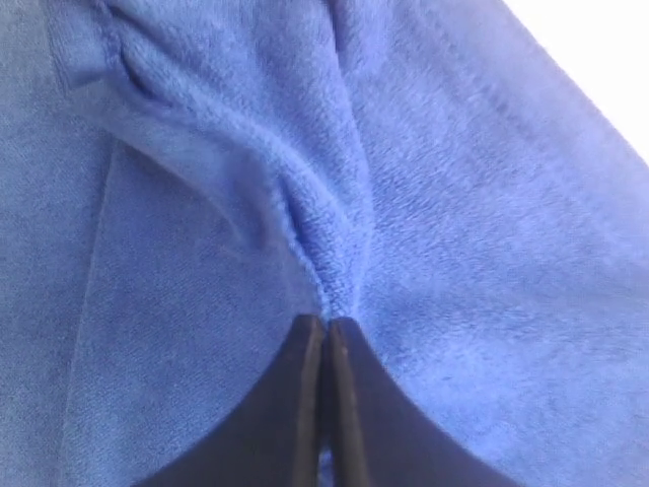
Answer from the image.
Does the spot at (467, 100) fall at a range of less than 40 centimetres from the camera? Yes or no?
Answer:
Yes.
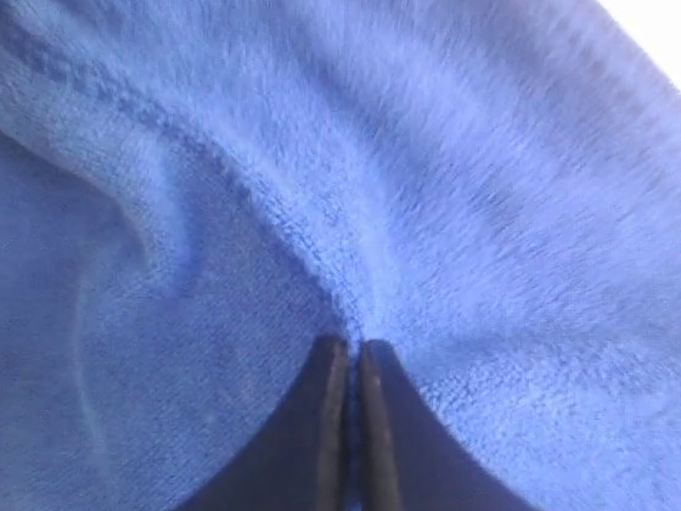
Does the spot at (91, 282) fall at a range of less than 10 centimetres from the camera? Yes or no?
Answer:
No.
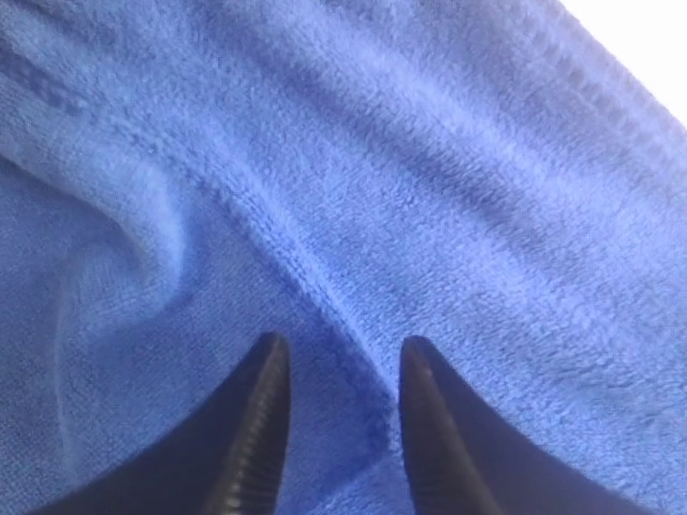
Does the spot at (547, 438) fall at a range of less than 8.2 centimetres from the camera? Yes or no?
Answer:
No.
